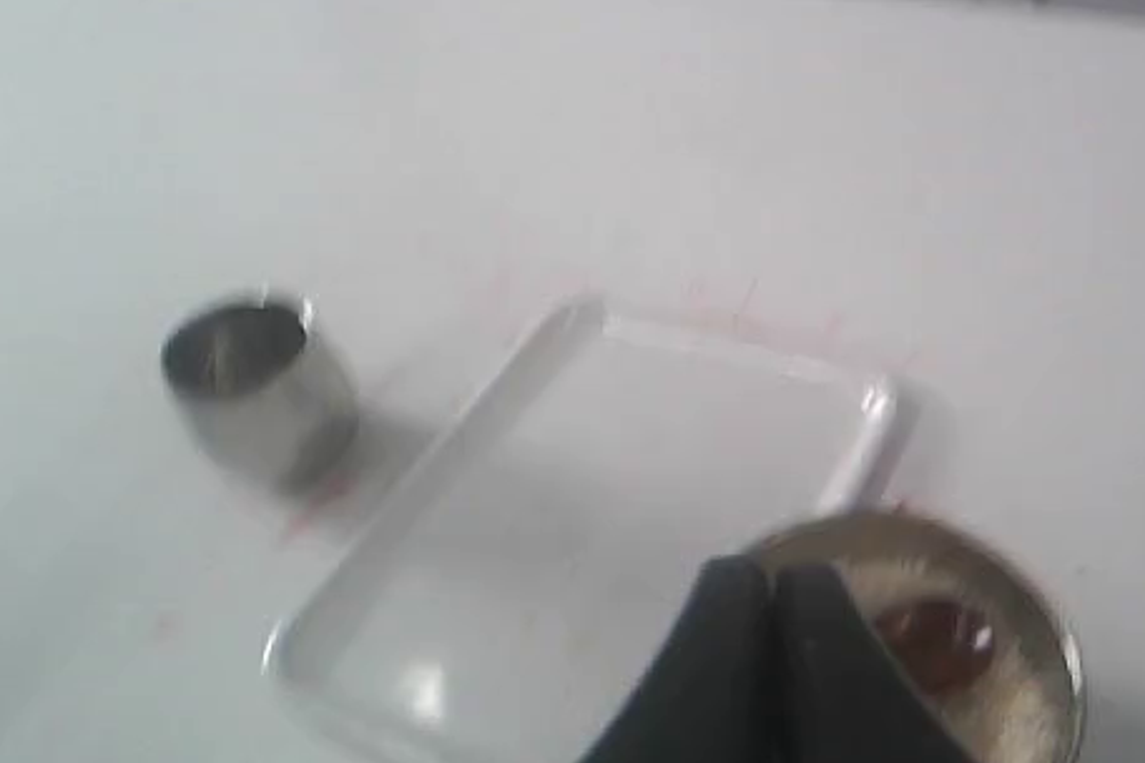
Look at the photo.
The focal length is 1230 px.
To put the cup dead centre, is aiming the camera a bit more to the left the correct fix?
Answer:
yes
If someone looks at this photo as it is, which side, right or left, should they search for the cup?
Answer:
left
